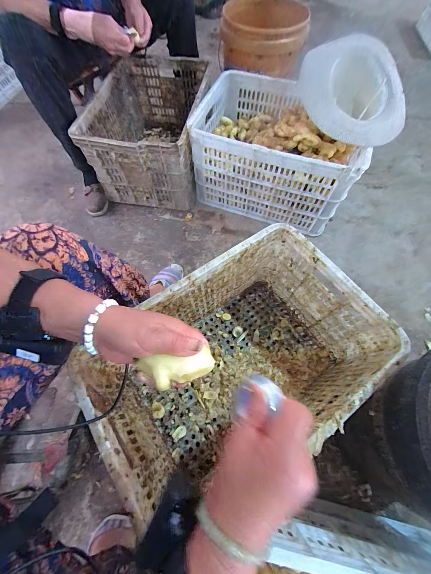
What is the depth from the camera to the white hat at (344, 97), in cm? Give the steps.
Edges: (355, 33), (355, 146)
Physical span across the view ≈ 32.5 cm
Span in pixels = 146 - 33 = 113 px
Focal length ≈ 230 px
Distance from the camera = focal length × physical span / span in pixels = 230 × 32.5 / 113 = 66.2 cm
